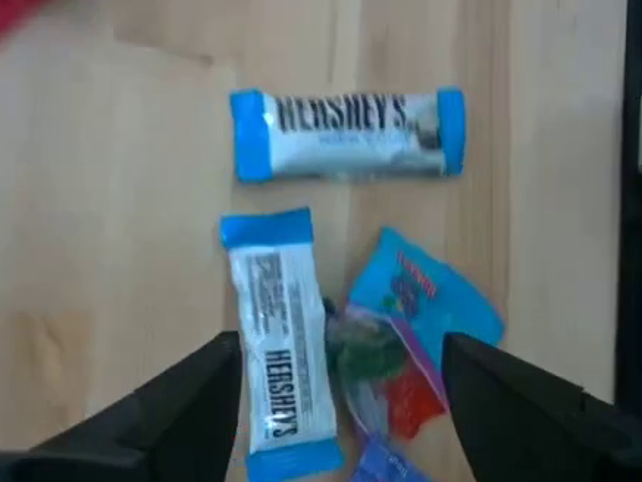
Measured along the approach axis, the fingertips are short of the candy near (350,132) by 0.084 m.
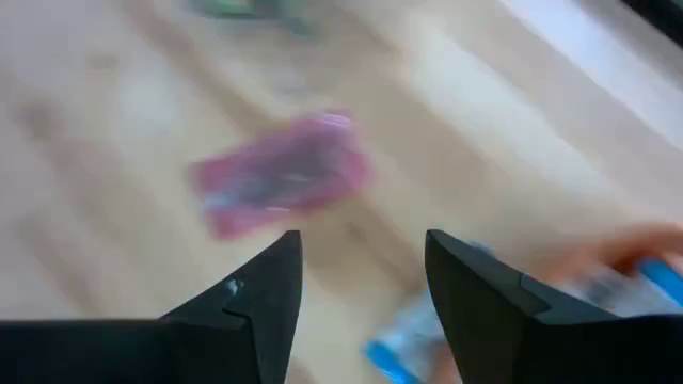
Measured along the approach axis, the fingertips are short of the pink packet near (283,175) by 0.123 m.
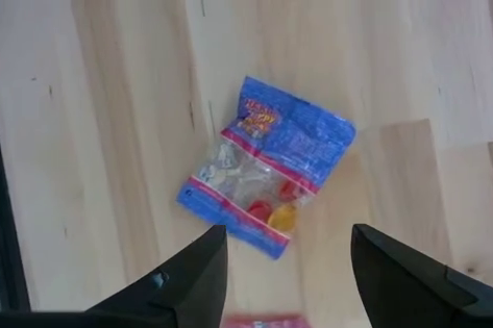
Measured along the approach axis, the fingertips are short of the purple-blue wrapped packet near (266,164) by 0.096 m.
